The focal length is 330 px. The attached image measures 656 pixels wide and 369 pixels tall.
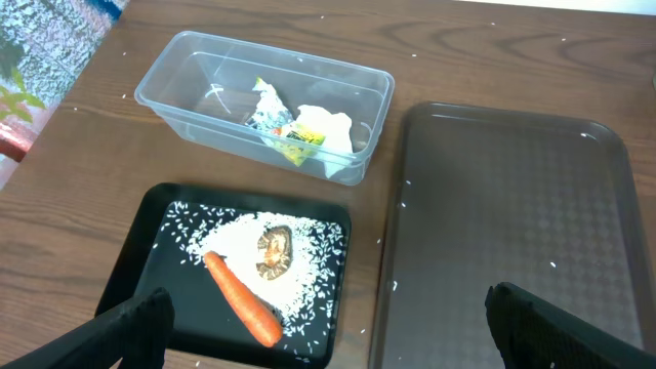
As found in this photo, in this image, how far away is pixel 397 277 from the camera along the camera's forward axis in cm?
39.9

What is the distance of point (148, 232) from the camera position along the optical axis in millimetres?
431

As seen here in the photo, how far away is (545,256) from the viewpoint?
397mm

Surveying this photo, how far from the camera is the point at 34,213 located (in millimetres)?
470

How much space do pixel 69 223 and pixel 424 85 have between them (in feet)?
1.828

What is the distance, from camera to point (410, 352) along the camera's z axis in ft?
1.196

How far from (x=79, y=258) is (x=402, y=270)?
1.378 ft

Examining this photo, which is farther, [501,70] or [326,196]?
[501,70]

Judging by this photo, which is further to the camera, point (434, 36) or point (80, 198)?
point (434, 36)

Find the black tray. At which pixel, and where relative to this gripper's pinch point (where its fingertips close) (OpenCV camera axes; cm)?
(175, 231), offset (-20.4, 2.8, 34.5)

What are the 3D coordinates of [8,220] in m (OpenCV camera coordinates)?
(-0.457, 0.052, 0.468)

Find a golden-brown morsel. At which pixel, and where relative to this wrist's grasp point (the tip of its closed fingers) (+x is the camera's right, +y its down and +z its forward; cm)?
[274, 251], offset (-6.7, 4.7, 30.7)

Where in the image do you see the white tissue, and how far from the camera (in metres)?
(330, 127), 0.466 metres

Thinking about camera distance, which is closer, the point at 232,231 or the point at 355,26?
the point at 232,231

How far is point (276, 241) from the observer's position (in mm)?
407

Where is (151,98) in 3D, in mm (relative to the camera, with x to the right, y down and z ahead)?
(-236, -113, 436)

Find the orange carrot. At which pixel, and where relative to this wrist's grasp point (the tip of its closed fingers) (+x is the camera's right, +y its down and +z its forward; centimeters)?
(243, 298), offset (-9.8, 9.6, 28.2)

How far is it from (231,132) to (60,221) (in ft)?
0.926

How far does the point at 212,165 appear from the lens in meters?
0.483

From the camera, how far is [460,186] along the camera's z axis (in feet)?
1.455

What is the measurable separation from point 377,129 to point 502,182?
0.638 feet
